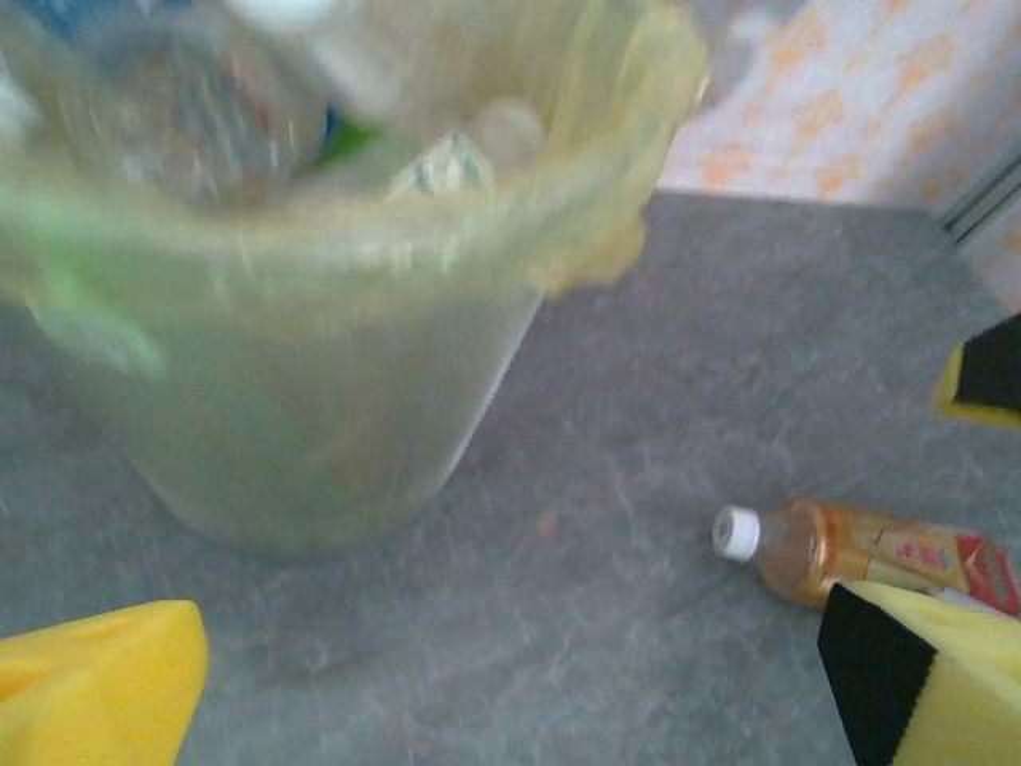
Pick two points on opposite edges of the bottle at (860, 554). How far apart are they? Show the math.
Real size ≈ 18.6 cm
Opposite edges: (716, 549), (1007, 561)
Size in pixels = √((1007 - 716)² + (561 - 549)²) = 291 px
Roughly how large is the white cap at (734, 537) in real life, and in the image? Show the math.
Real size ≈ 3.2 cm
Opposite edges: (730, 557), (742, 508)
Size in pixels = √((742 - 730)² + (557 - 508)²) = 50 px
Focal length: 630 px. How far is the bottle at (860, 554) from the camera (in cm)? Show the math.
Distance = focal length × real size / size in pixels = 630 × 18.6 / 291 = 40.3 cm
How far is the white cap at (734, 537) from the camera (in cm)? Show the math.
Distance = focal length × real size / size in pixels = 630 × 3.2 / 50 = 40.3 cm
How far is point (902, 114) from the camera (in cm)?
61.5
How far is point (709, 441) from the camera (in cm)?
48.0
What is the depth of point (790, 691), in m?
0.387
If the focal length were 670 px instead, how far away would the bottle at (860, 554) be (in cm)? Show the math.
Distance = focal length × real size / size in pixels = 670 × 18.6 / 291 = 42.8 cm
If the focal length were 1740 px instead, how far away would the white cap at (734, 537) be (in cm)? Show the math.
Distance = focal length × real size / size in pixels = 1740 × 3.2 / 50 = 111.4 cm
